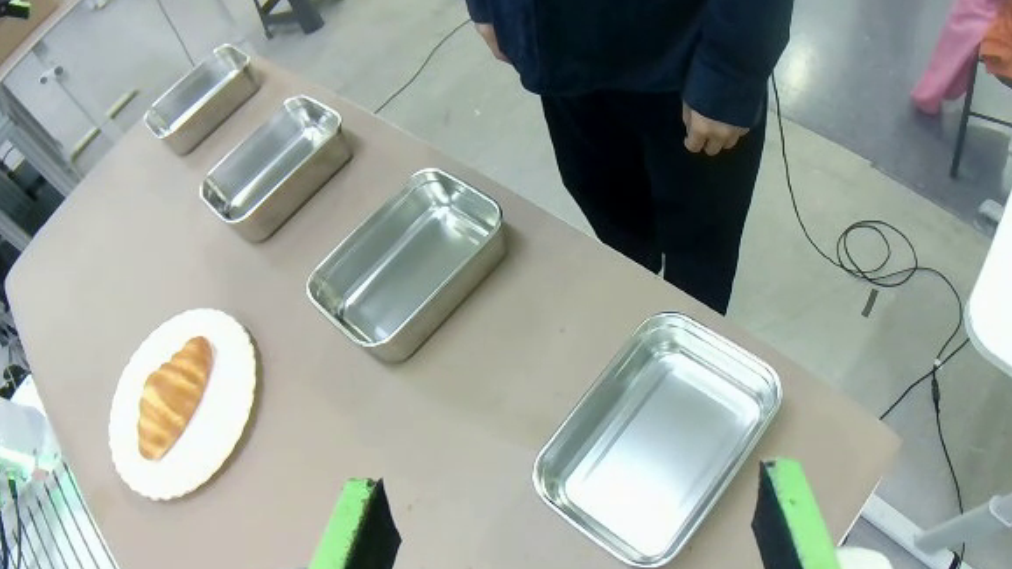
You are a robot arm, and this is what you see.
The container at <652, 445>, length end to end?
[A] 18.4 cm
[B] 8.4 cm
A

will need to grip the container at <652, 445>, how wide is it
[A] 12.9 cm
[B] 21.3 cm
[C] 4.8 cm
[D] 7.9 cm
A

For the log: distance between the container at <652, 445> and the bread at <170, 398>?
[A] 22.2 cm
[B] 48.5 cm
B

